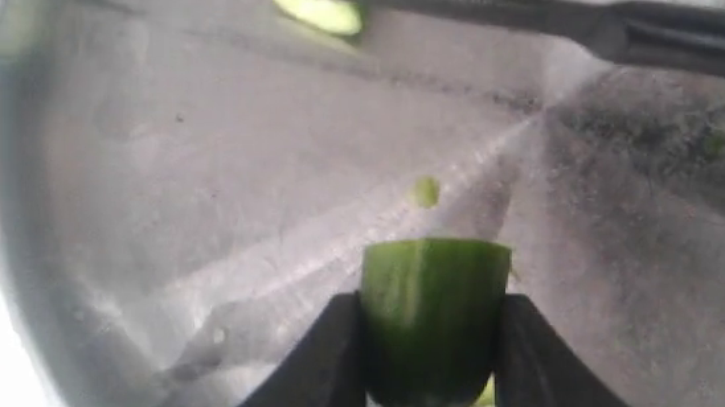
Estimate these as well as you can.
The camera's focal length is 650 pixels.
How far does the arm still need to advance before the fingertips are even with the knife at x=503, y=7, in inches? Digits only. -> 2.4
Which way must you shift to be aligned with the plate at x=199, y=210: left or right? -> left
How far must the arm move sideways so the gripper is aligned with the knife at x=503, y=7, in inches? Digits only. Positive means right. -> 0.7
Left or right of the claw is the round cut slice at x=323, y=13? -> left
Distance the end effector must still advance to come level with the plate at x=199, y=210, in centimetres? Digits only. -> 3.4
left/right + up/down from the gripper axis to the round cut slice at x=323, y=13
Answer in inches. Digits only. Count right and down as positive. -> (-0.9, -2.1)
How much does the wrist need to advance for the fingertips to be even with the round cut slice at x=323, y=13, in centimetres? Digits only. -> 4.5
